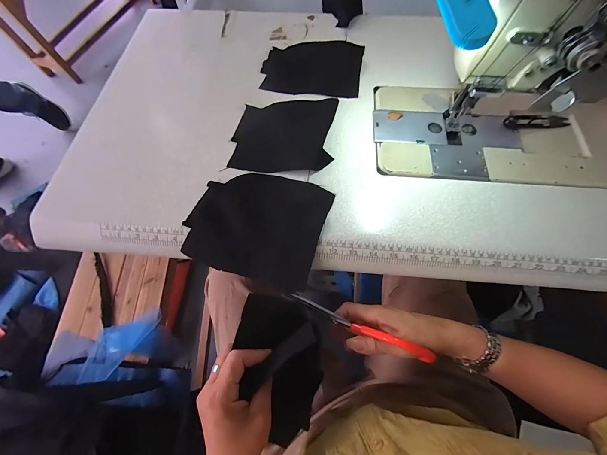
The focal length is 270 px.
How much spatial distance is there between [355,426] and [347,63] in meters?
0.528

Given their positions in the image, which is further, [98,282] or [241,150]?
[98,282]

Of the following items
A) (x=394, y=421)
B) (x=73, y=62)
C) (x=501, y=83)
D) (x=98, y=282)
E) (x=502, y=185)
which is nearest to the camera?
(x=394, y=421)

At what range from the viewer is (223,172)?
0.378 m

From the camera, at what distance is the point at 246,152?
1.288ft

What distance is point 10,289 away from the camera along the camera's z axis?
3.222 ft

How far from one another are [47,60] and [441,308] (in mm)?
2182

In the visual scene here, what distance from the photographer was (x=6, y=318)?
3.124ft

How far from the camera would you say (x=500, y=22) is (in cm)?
25.0

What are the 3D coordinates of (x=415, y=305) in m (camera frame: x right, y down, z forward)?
(0.197, 0.137, 0.475)

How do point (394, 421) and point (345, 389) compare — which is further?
point (345, 389)

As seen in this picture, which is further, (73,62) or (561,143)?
(73,62)

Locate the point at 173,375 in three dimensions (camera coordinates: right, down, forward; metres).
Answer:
(-0.263, 0.298, 0.543)

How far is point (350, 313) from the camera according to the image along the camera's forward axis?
357mm

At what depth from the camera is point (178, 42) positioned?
0.508 meters

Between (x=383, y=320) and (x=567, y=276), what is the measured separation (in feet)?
0.768

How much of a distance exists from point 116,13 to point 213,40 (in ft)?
6.015

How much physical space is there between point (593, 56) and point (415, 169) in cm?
18.5

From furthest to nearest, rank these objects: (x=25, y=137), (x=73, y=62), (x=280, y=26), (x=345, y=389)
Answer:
(x=73, y=62) > (x=25, y=137) > (x=280, y=26) > (x=345, y=389)

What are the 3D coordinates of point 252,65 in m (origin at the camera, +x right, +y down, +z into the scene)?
(-0.088, -0.280, 0.465)

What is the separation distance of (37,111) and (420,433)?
6.114ft

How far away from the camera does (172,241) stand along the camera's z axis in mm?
352

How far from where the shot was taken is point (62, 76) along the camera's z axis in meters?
1.531
